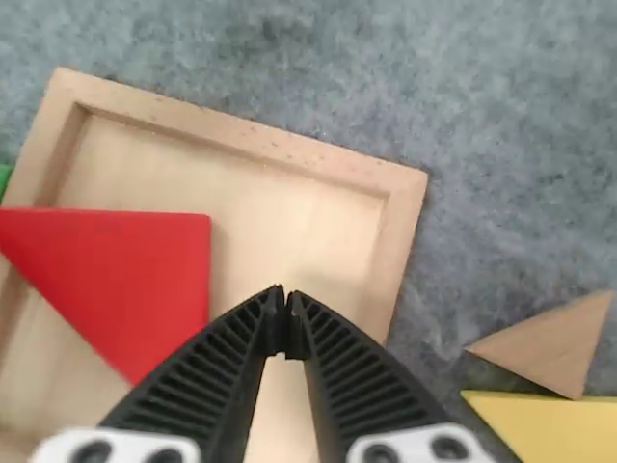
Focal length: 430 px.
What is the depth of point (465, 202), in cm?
14.1
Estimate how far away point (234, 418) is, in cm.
8.4
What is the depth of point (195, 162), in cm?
14.0
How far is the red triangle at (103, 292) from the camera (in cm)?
12.4
